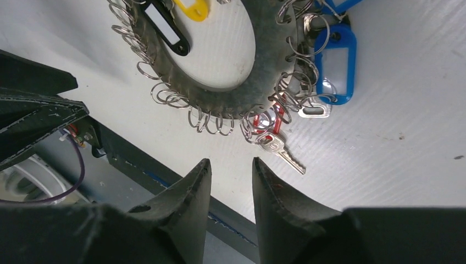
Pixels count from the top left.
Project the centers of the yellow tag at (199, 15) and the blue tag at (335, 82) onto the image's horizontal axis. Which end of the resulting interval, right or left, comes from the blue tag at (335, 82)? right
A robot computes the horizontal offset from the yellow tag at (199, 15) to the blue tag at (335, 82) in image pixels, with x increasing rightward. Is that offset negative or positive? positive
